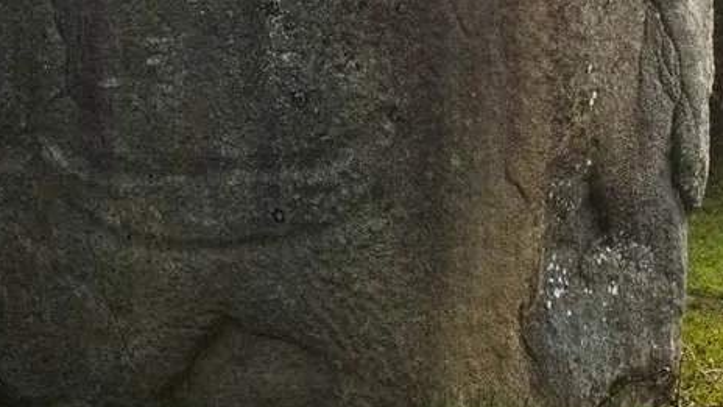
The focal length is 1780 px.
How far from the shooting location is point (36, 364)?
449 centimetres

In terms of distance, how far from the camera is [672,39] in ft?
15.7

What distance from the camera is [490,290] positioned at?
4.29 m

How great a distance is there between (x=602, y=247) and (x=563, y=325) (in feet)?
0.90

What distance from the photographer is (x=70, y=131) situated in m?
4.35

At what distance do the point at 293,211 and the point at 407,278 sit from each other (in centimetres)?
31

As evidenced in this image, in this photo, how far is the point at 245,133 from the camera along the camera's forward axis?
164 inches

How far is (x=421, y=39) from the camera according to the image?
4.13m

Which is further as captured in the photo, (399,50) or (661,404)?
(661,404)

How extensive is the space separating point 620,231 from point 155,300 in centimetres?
130

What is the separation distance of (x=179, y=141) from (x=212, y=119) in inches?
3.9

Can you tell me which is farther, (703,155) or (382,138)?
(703,155)

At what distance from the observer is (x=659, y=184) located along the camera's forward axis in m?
4.90

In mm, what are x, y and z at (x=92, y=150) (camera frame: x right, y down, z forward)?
(-656, -130, 4313)

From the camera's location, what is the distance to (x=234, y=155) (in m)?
4.17

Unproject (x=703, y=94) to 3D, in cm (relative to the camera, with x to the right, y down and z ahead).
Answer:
(95, -30, 498)

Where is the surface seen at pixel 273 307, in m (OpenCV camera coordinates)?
(-0.21, 0.25, 4.20)

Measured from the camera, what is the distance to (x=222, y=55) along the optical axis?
4.14 metres

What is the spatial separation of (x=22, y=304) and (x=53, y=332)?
4.5 inches

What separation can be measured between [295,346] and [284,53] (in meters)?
0.70
